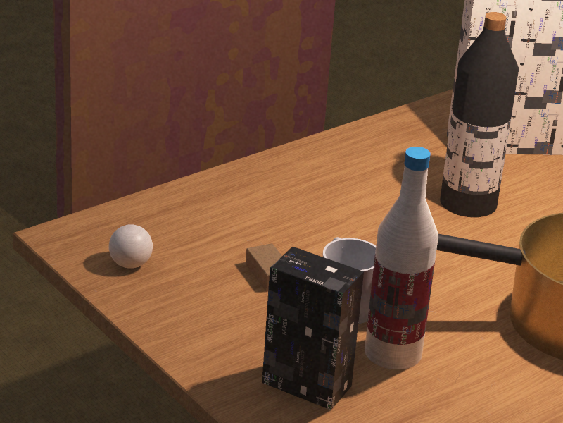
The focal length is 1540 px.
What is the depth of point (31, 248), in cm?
218.6
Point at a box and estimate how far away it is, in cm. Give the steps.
Position in the image: (312, 326)
Edge pixels: (303, 398), (318, 255)
Apparent size = √((318 - 303)² + (398 - 255)²) = 144 px
Real size ≈ 18.6 cm
Distance = focal length × real size / apparent size = 1540 × 18.6 / 144 = 198.9 cm
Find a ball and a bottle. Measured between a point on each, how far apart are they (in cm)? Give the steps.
Ball: at (130, 246), depth ≈ 211.9 cm
Bottle: at (480, 123), depth ≈ 224.6 cm
Difference in the image plane ≈ 52.7 cm
Depth difference = 224.6 - 211.9 = 12.7 cm
Distance = √(difference in the image plane² + depth difference²) = √(52.7² + 12.7²) = 54.2 cm
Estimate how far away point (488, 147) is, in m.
2.268
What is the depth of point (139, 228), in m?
2.140
